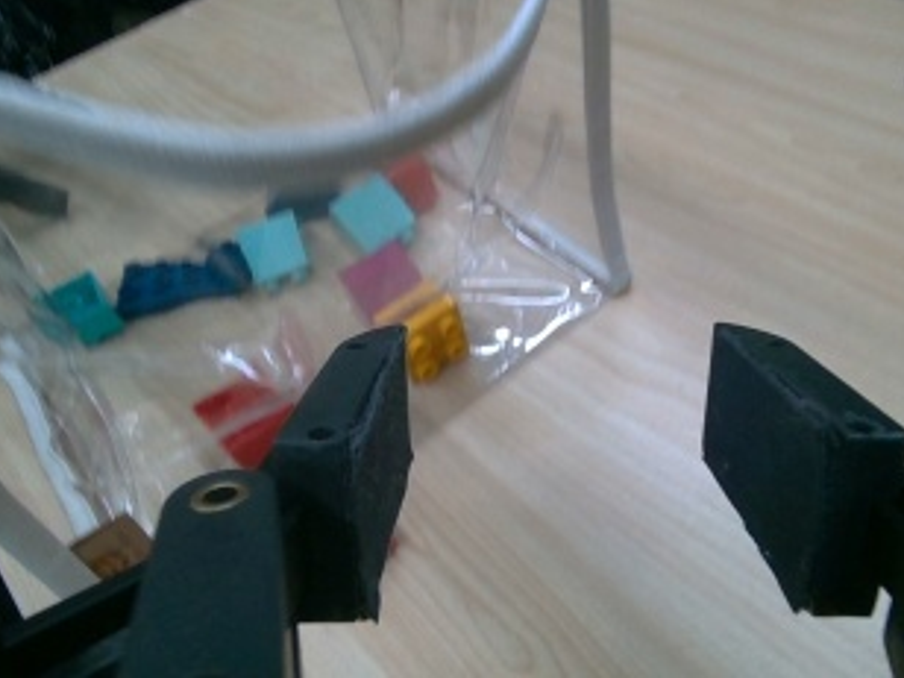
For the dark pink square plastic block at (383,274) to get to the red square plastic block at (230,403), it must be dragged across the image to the left.
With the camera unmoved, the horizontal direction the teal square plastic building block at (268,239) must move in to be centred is right.
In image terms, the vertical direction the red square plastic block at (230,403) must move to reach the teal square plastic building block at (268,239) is up.
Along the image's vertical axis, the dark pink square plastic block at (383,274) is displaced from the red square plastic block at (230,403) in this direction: up.
